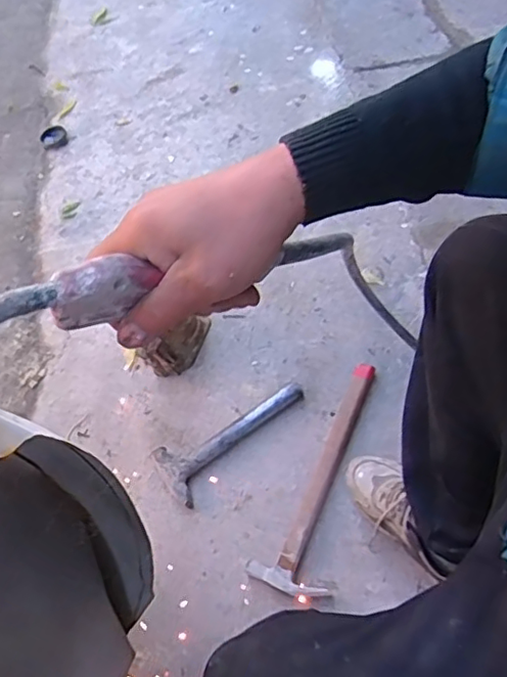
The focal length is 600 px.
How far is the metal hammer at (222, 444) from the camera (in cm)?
107.4
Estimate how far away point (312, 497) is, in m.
0.952
